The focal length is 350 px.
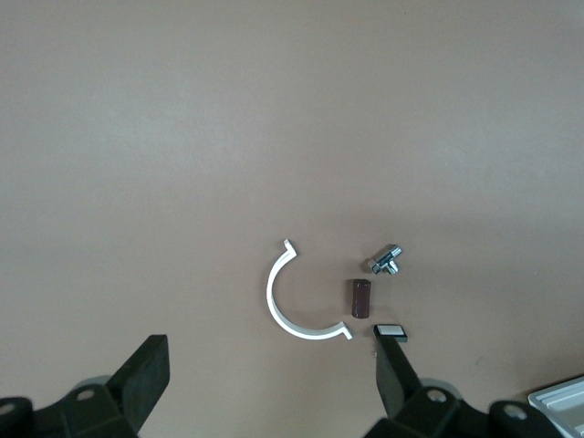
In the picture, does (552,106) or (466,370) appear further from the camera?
(466,370)

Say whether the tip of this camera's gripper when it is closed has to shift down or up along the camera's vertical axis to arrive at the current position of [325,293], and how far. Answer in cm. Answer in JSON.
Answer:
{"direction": "down", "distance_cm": 5.9}

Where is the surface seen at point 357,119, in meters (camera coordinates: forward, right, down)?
(0.566, 0.100, -0.165)

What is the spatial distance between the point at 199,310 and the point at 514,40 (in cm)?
67.6

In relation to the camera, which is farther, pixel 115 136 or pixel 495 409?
pixel 115 136

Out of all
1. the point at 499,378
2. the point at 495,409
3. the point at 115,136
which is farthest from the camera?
the point at 499,378

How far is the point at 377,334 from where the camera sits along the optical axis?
1.984 feet

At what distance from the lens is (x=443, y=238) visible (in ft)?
1.965

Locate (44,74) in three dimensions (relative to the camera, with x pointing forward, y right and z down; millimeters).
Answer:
(545, -389, -231)

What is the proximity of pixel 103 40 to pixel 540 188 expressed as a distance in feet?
2.444

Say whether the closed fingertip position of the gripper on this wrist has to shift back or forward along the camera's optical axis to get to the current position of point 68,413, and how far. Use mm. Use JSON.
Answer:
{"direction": "back", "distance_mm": 67}

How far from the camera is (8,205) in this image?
57.3cm

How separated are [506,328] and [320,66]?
0.556m

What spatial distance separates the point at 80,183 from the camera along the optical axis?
57.0 cm

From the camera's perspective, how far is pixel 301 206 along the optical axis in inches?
23.01

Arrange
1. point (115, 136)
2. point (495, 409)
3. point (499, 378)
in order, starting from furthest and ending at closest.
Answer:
point (499, 378) → point (115, 136) → point (495, 409)

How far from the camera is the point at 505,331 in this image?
62.8 centimetres

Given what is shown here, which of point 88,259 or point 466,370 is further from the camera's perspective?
point 466,370

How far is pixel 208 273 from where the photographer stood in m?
0.597

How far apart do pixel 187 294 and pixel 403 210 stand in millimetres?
392

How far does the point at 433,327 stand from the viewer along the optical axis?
622 mm

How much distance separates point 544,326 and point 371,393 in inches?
13.07

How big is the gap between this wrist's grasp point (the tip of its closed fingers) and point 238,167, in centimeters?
44.3

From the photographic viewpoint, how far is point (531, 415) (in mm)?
95

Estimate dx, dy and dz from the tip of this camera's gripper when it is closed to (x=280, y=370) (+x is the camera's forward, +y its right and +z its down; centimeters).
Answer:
(46.2, -1.5, 20.1)

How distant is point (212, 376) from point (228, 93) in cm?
48.3

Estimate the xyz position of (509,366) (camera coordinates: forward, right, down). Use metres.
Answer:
(0.638, 0.391, 0.261)
